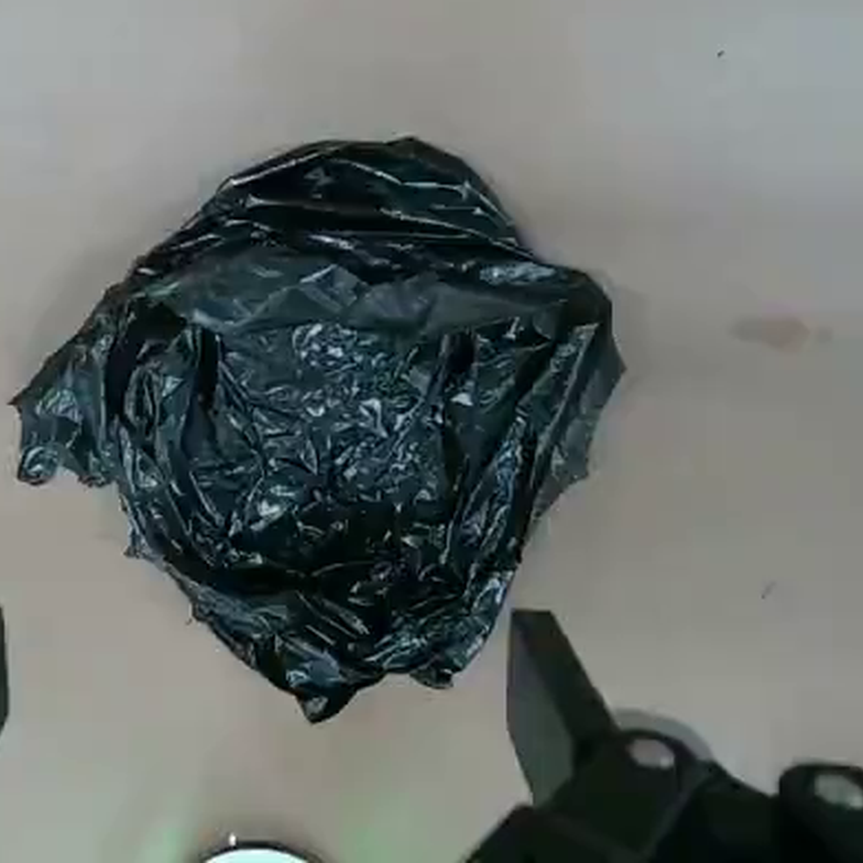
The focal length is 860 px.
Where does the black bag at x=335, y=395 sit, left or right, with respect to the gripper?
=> right
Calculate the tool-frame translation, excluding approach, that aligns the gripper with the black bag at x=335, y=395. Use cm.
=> right by 2, then down by 4
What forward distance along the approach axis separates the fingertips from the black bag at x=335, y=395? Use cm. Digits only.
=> 44
